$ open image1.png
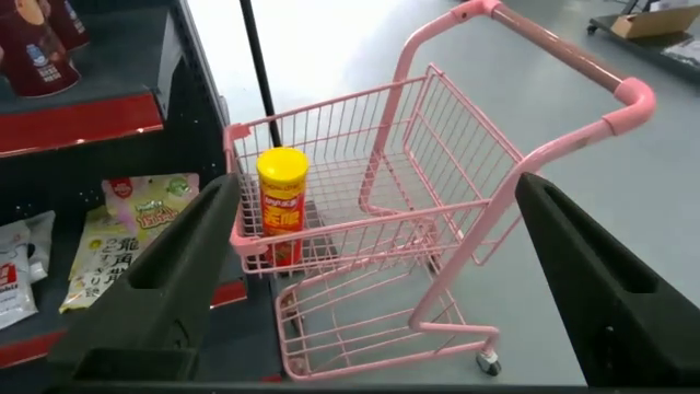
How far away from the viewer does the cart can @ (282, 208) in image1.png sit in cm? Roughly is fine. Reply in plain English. About 50 centimetres.
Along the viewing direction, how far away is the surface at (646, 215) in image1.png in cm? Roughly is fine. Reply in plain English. Somewhere near 153 centimetres.
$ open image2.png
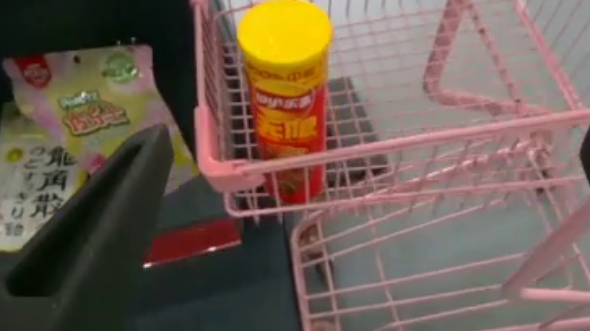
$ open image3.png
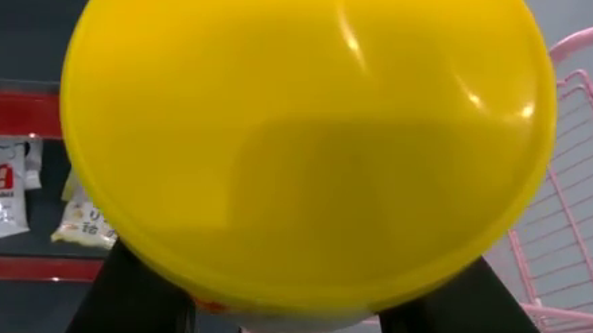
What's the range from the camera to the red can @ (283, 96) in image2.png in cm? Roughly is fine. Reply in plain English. 40 centimetres or so.
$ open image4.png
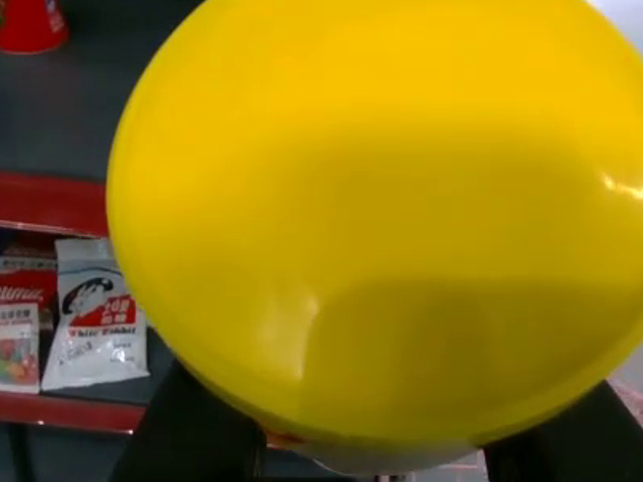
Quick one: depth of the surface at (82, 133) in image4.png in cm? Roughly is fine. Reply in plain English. Close to 40 centimetres.
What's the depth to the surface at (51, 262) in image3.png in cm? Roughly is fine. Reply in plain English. Roughly 67 centimetres.
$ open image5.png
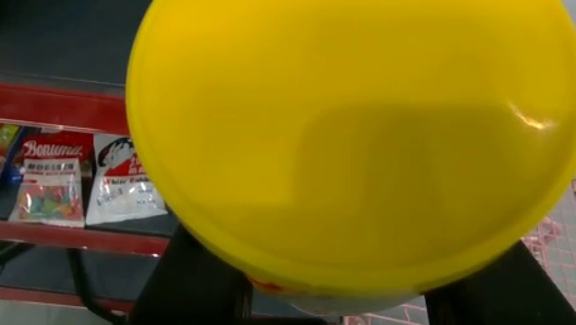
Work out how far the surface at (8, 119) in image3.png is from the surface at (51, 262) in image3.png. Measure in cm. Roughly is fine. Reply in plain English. My estimate is 41 centimetres.
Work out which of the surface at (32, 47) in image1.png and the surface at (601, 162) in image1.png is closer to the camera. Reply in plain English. The nearer one is the surface at (32, 47) in image1.png.
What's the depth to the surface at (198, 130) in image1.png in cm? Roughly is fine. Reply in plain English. Looks like 78 centimetres.
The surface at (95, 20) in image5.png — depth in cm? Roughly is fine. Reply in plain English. I'd estimate 41 centimetres.
